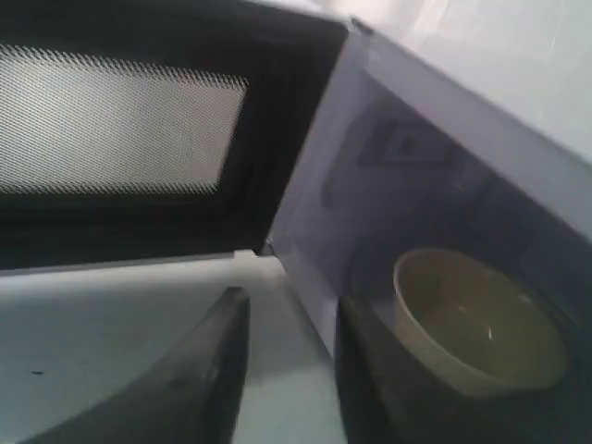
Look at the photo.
Straight-line distance, the surface at (289, 23) to the surface at (373, 45): 67 millimeters.
The distance of the surface at (162, 413) from the surface at (353, 392) is about 45 millimeters.
In camera coordinates, the surface at (289, 23) has a depth of 292 millimeters.
